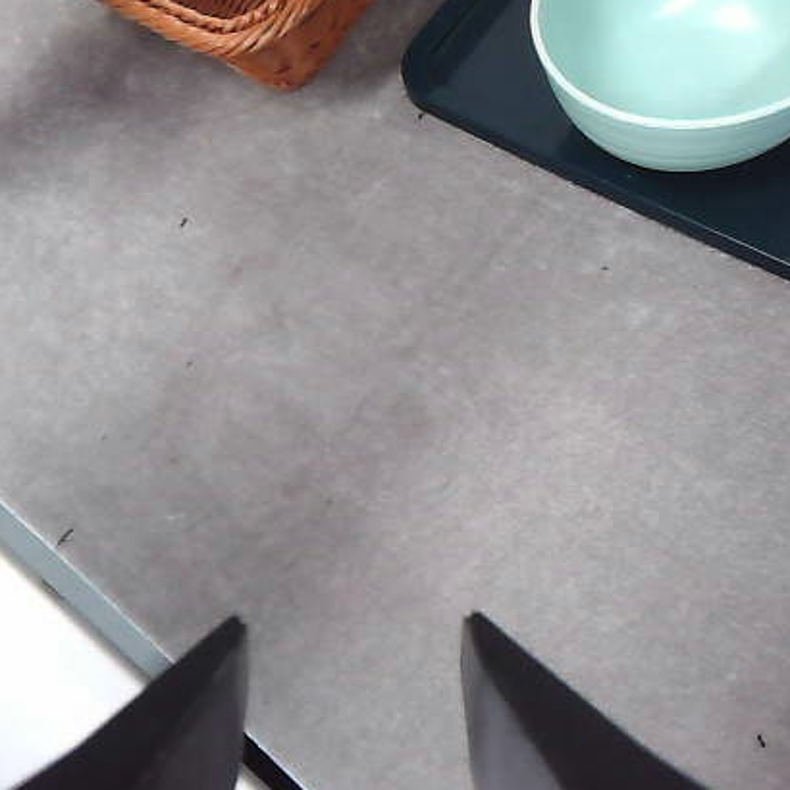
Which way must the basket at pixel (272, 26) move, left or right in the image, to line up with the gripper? Right
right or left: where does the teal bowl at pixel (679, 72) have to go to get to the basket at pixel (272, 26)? Left
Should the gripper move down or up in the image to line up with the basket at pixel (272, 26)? Up
